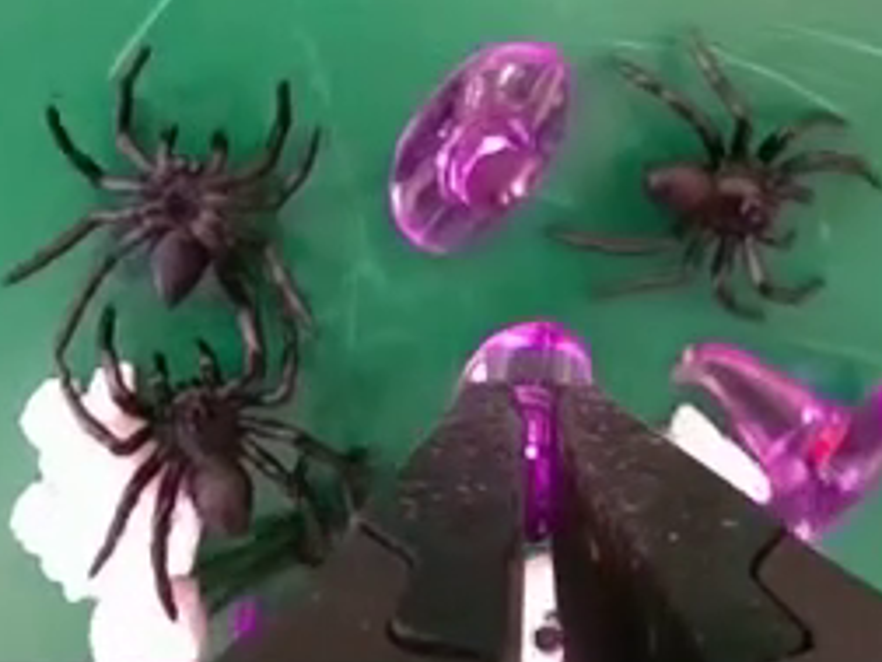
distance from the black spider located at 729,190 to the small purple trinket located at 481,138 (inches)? Just about 1.1 in.
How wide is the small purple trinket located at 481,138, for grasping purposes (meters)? It's about 0.014 m across.
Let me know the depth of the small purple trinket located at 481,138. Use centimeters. The depth is 11.8 cm.
